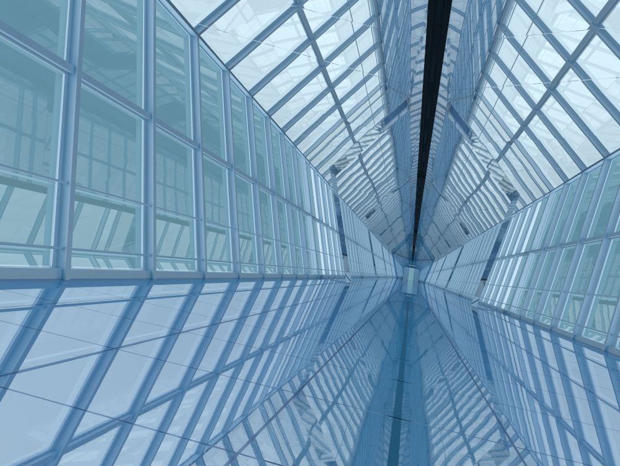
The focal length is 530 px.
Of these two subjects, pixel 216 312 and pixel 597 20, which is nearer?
pixel 216 312

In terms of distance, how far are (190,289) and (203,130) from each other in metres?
27.7

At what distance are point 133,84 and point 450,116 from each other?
33839mm

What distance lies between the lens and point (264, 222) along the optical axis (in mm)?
29345

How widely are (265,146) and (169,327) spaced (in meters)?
29.3

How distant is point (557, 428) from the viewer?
10.8ft

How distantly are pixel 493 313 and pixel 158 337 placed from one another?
1586 centimetres

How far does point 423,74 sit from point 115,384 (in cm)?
700

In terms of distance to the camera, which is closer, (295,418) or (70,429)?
(70,429)

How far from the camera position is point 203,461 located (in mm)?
1876

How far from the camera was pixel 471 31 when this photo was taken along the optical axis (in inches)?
245

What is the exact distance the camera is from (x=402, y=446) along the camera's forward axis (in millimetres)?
2419

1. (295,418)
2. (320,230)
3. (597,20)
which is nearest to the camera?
(295,418)

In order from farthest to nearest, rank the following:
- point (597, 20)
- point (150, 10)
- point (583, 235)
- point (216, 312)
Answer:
point (583, 235) > point (150, 10) > point (597, 20) > point (216, 312)

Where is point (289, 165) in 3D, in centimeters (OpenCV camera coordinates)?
(-135, -420, 3444)

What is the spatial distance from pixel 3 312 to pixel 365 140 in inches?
458

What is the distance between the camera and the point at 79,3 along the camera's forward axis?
6.04 metres

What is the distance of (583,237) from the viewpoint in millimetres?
14261

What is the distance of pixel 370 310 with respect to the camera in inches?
371

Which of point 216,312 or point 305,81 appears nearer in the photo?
point 216,312

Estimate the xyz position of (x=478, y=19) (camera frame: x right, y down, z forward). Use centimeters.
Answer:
(201, -246, 587)

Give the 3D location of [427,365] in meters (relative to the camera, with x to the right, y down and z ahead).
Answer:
(0.93, 0.99, 4.69)

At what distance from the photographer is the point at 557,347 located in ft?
30.2
